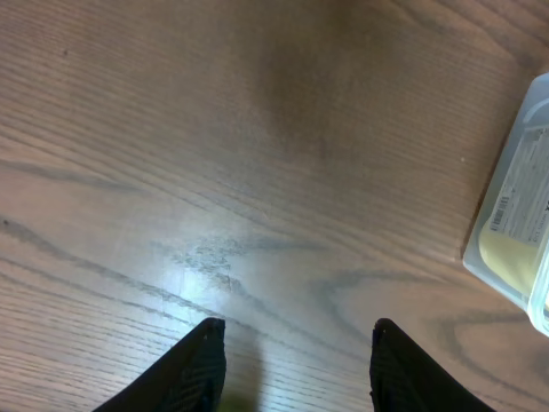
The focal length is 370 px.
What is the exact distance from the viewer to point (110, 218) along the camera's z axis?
0.918 feet

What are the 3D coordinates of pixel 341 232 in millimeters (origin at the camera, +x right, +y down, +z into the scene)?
(53, 21, 290)

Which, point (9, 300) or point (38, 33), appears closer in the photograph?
point (38, 33)

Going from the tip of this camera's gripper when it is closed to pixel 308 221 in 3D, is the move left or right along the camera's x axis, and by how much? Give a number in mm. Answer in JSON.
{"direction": "right", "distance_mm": 23}

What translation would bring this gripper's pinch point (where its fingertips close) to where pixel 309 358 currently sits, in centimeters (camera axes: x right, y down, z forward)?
(2.5, 9.1, 20.8)

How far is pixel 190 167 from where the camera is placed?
278mm

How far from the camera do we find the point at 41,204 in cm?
27.6

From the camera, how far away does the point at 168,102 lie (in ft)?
0.888

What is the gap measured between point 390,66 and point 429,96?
0.124 ft

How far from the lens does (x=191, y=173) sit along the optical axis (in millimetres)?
278

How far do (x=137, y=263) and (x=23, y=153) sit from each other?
0.364 ft

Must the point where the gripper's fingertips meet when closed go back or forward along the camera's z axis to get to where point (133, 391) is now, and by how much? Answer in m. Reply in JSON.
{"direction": "back", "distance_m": 0.034}

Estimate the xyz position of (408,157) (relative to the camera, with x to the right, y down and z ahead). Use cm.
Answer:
(10.4, -3.8, 28.4)

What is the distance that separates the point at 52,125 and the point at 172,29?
0.109 m

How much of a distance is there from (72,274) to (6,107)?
0.414ft

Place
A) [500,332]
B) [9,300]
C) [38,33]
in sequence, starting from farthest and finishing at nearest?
[500,332] → [9,300] → [38,33]

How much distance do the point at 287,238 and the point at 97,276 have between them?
146 mm

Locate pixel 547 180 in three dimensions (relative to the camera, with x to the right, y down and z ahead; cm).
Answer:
(15.8, -1.5, 20.7)

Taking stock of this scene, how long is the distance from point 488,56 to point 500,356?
25.0cm

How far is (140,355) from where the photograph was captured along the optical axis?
0.970 ft

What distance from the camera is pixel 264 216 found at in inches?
11.23

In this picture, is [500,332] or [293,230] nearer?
[293,230]

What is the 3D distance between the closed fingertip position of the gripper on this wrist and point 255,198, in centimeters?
19.3

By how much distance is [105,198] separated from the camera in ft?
0.911

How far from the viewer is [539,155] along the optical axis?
227mm

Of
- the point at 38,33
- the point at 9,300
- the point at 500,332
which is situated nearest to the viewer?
the point at 38,33

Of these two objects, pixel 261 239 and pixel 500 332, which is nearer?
pixel 261 239
